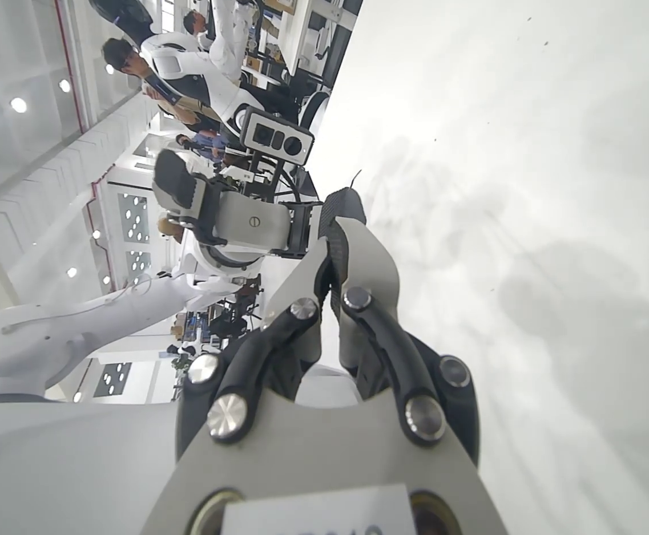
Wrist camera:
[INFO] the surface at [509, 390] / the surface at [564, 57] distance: 195 mm
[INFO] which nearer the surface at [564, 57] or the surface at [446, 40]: The surface at [564, 57]
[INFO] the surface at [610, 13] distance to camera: 96 mm
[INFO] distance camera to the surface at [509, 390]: 152 mm
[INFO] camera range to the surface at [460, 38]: 177 mm
